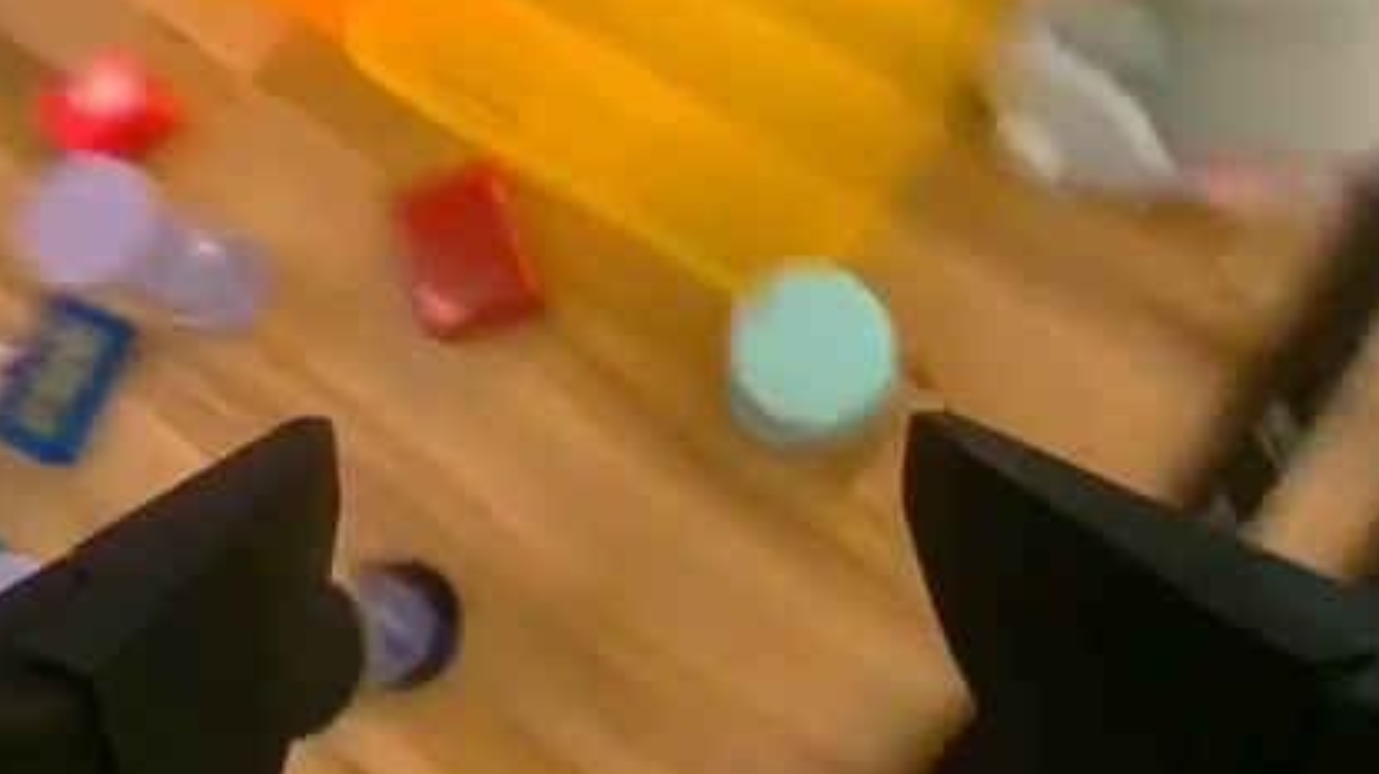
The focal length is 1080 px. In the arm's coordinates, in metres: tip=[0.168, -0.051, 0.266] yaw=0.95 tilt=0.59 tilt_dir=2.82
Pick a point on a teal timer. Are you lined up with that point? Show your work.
Teal timer: pixel (815, 350)
Where the gripper would land: (722, 479)
Offset right in the picture ≈ 0.029 m
Offset up in the picture ≈ 0.034 m
Picture right, in the arm's axes = (cos(yaw), sin(yaw)) = (cos(0.95), sin(0.95)) = (0.582, 0.813)
Picture up, in the arm's axes = (-sin(yaw), cos(yaw)) = (-0.813, 0.582)
Move = offset right × picture right + offset up × picture up = 0.029 × (0.582, 0.813) + 0.034 × (-0.813, 0.582) = (-0.011, 0.043) m
Goal = tip + move = (0.168, -0.051) + (-0.011, 0.043) = (0.157, -0.008) m
Length of the move = √((-0.011)² + 0.043²) = 0.044 m
Lined up (within 0.02 m)? 0.044 ≥ 0.02, so no
